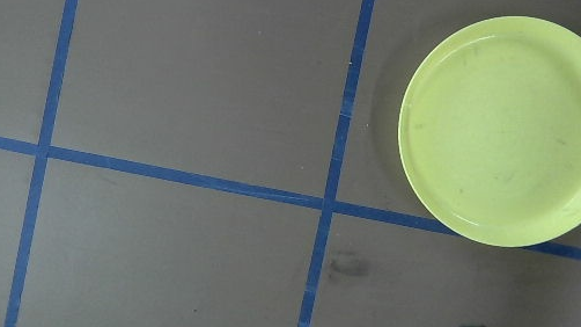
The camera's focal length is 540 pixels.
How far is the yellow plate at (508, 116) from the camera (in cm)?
43.9
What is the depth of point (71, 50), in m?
0.45
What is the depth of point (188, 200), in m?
0.45
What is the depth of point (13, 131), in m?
0.45
